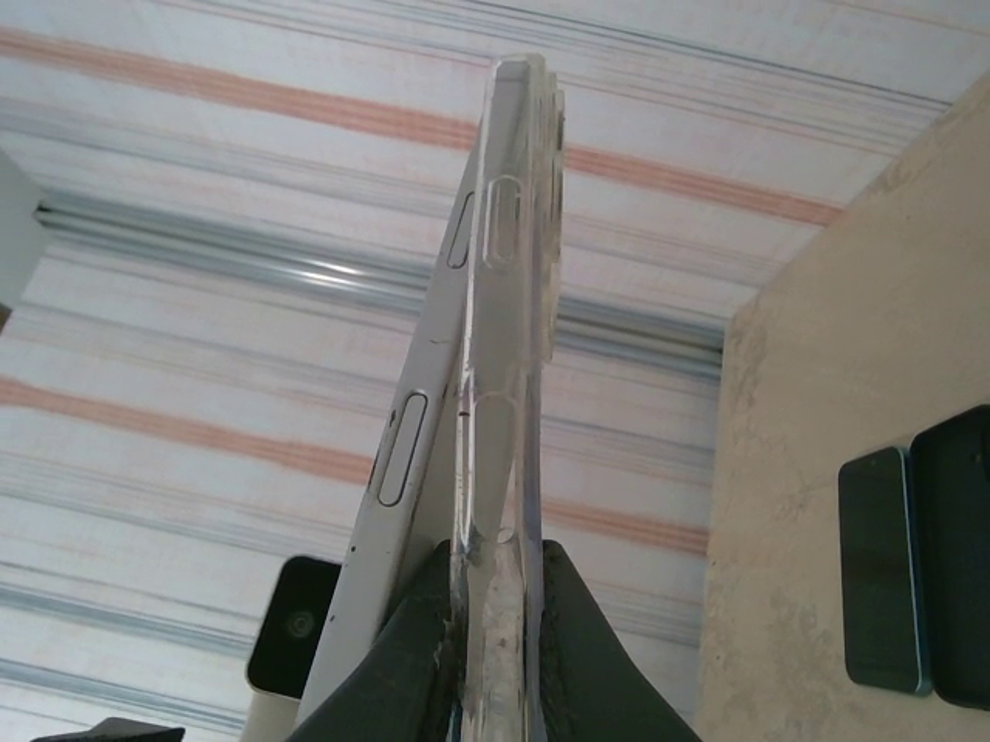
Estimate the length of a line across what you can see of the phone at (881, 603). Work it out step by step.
Actual size ≈ 14.4 cm
Endpoints: (867, 455), (889, 688)
Size in pixels = √((889 − 867)² + (688 − 455)²) = 234 px
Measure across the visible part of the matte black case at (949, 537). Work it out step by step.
Actual size ≈ 15.3 cm
Endpoints: (949, 419), (949, 702)
Size in pixels = 702 − 419 = 283 px
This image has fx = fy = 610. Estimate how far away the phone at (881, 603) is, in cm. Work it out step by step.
Depth = focal length × actual size ÷ size in pixels = 610 × 14.4 ÷ 234 = 37.5 cm
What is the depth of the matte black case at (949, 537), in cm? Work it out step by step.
Depth = focal length × actual size ÷ size in pixels = 610 × 15.3 ÷ 283 = 33.0 cm
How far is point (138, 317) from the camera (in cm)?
81.0
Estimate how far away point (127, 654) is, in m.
0.679
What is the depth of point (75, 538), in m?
0.716
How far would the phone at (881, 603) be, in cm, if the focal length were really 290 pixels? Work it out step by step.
Depth = focal length × actual size ÷ size in pixels = 290 × 14.4 ÷ 234 = 17.8 cm
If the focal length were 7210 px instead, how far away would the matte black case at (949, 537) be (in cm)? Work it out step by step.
Depth = focal length × actual size ÷ size in pixels = 7210 × 15.3 ÷ 283 = 389.8 cm
